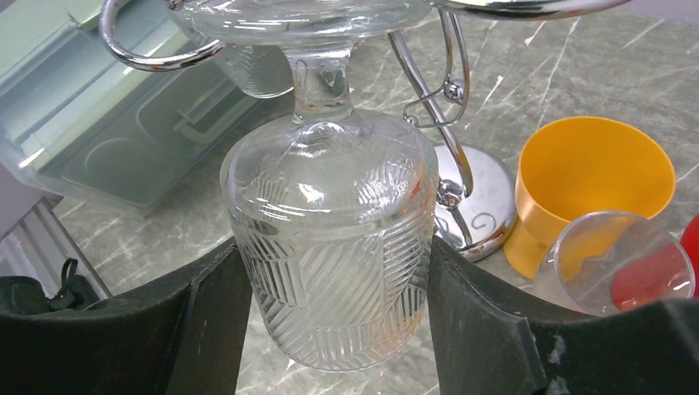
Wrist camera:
(1) What's the camera's distance to point (151, 30)? Roughly is fine.
Solution: approximately 16 inches
(2) Judging from the image, how far is point (151, 30) from point (218, 319)? Roughly is fine.
Solution: approximately 17 inches
(3) Distance of point (257, 192) from camera < 2 inches?
Solution: no
(4) quick q: point (398, 164) under 8 inches from the cam?
Solution: yes
(5) Tell me how much more distant point (506, 205) is than point (270, 202). Roughly is fine.
Solution: approximately 12 inches
(6) Say the depth of point (562, 137). Roughly is fine.
Solution: approximately 10 inches
(7) Quick check: how far is point (562, 137) from point (270, 202)? Roughly is fine.
Solution: approximately 9 inches
(8) Quick sanity check: point (218, 319) more than 5.9 inches out from the camera?
Solution: no
